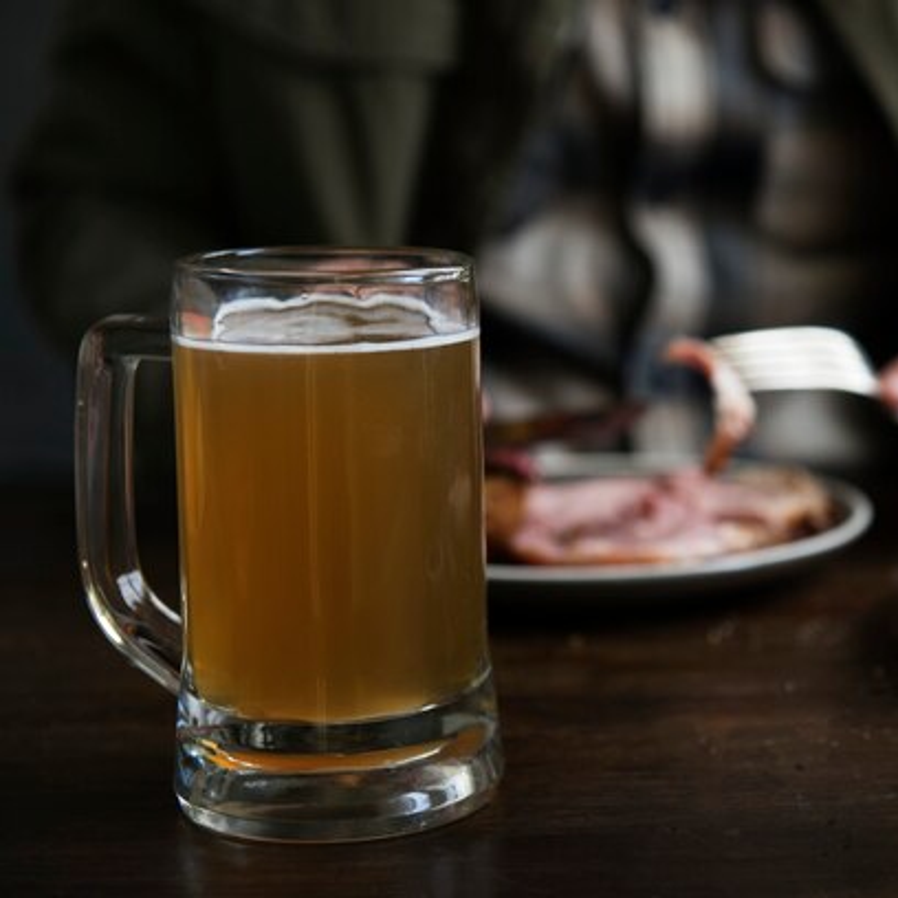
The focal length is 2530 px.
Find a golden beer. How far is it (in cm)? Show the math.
Position in the image: (331, 516)
Edges: (326, 304), (335, 718)
Span in pixels = √((335 − 326)² + (718 − 304)²) = 414 px
Physical span ≈ 10.9 cm
Distance from the camera = focal length × physical span / span in pixels = 2530 × 10.9 / 414 = 66.6 cm
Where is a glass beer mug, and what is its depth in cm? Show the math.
Position in the image: (307, 540)
Edges: (276, 249), (337, 839)
Span in pixels = √((337 − 276)² + (839 − 249)²) = 593 px
Physical span ≈ 15.6 cm
Distance from the camera = focal length × physical span / span in pixels = 2530 × 15.6 / 593 = 66.6 cm
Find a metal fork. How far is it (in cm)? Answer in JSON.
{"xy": [815, 368], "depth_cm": 106.4}
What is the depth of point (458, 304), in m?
0.678
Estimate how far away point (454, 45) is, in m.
1.257
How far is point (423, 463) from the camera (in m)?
0.671
